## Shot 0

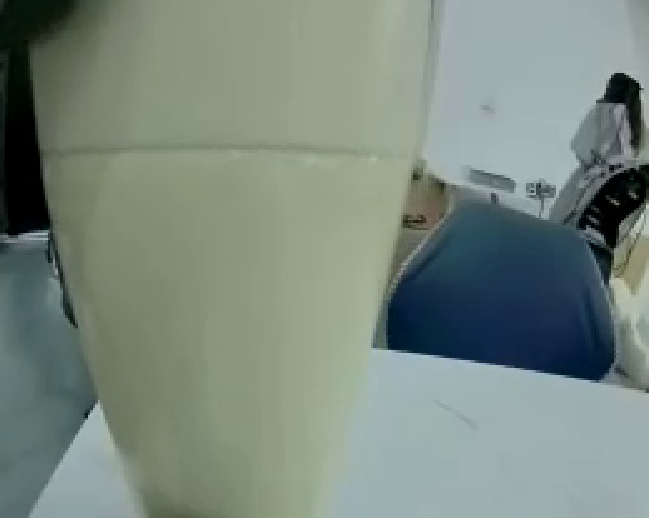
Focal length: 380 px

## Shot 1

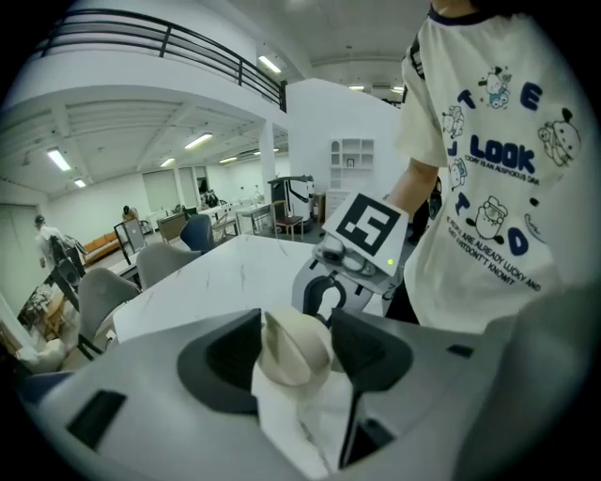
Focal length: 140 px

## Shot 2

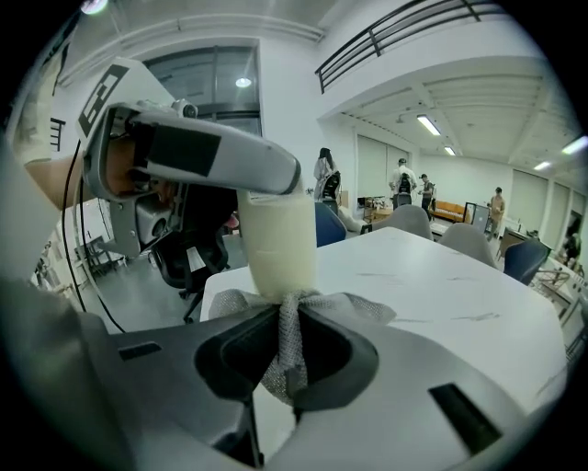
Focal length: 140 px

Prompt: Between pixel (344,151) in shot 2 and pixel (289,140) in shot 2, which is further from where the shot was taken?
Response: pixel (344,151) in shot 2

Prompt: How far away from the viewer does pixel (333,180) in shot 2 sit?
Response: 1.951 meters

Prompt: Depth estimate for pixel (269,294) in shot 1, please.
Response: 0.358 meters

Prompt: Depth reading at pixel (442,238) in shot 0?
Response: 0.718 meters

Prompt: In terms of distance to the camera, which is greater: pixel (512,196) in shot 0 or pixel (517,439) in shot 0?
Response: pixel (512,196) in shot 0

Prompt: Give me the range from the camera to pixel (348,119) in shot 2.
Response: 2.587 meters

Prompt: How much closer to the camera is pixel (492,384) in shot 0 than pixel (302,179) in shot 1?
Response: 2.137 meters

